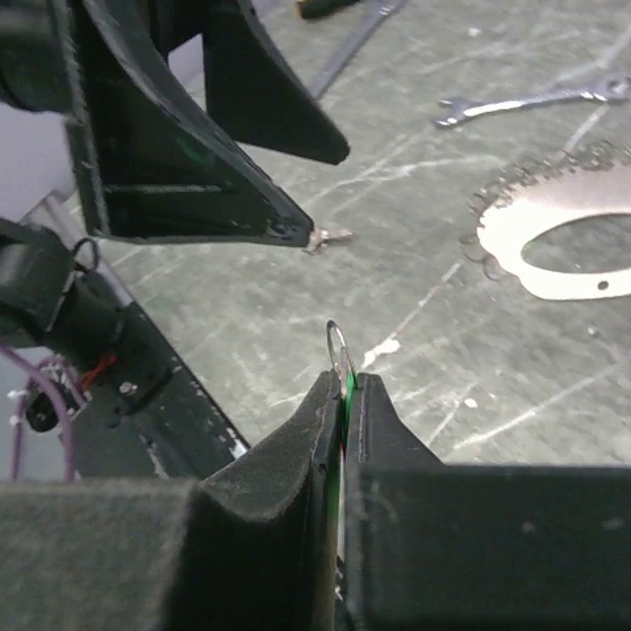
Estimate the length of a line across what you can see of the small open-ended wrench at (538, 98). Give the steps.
Real size ≈ 15.6 cm
Edge pixels: (448, 113), (630, 84)
Size in the image = √((630 − 448)² + (113 − 84)²) = 184 px
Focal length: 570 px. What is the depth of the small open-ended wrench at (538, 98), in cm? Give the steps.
Depth = focal length × real size / size in the image = 570 × 15.6 / 184 = 48.3 cm
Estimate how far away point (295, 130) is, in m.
0.300
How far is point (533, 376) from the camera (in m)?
0.383
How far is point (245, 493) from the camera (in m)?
0.071
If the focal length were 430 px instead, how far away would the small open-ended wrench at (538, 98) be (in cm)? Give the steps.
Depth = focal length × real size / size in the image = 430 × 15.6 / 184 = 36.5 cm
